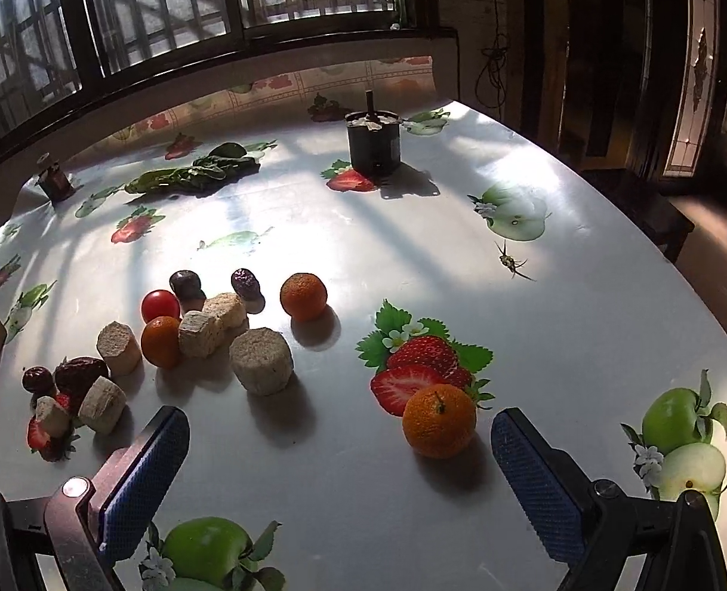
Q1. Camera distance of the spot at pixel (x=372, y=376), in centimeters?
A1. 20.2 centimeters.

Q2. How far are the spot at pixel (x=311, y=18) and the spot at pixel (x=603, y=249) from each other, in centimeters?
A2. 127.7 centimeters.

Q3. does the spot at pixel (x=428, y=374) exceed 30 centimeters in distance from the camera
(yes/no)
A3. No.

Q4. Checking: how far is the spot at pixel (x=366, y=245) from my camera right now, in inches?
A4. 11.5 inches.

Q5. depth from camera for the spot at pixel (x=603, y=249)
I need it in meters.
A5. 0.235 meters.

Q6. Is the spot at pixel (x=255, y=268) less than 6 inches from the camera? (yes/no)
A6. No.

